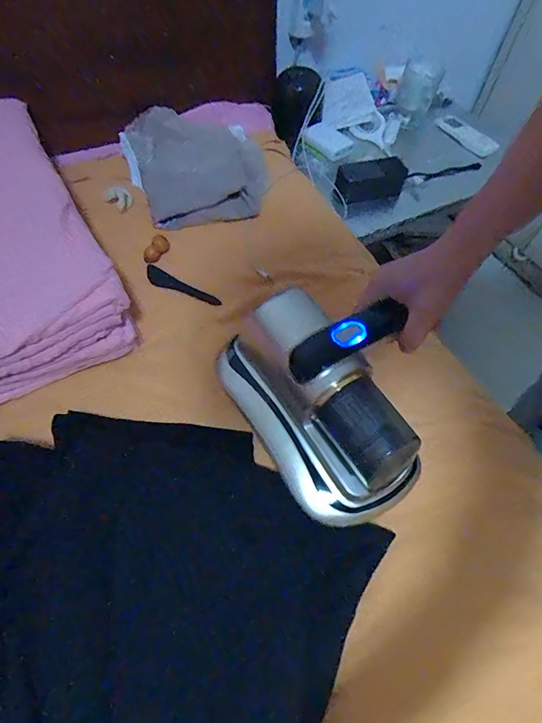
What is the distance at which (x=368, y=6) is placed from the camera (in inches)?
36.00

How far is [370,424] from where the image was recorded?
0.364 metres

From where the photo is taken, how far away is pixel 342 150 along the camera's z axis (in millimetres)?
884

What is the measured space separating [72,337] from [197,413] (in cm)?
17.1

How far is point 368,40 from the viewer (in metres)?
0.957

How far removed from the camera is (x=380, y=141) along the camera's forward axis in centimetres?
95.4

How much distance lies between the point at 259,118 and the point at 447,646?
886mm

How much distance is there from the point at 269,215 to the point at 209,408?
34.4cm

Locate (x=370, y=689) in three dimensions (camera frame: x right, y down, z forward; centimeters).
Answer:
(8.5, 28.1, 36.8)

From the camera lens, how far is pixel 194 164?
0.661 m

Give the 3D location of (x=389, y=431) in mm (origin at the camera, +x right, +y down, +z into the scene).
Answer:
(100, 59, 363)

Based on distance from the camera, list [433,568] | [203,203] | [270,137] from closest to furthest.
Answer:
[433,568] → [203,203] → [270,137]

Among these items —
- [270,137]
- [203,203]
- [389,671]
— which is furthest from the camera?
[270,137]

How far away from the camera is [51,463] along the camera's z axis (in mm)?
414

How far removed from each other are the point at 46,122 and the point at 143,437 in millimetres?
431

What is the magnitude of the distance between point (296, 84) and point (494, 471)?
0.819m

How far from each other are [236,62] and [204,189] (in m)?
0.286

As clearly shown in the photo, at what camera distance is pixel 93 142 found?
0.704m

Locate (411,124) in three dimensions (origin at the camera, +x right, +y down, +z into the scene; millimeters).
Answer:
(319, -540, 977)

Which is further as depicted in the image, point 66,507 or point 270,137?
point 270,137

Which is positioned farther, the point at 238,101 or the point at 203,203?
the point at 238,101

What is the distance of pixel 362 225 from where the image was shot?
0.815m

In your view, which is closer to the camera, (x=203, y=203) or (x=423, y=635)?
(x=423, y=635)
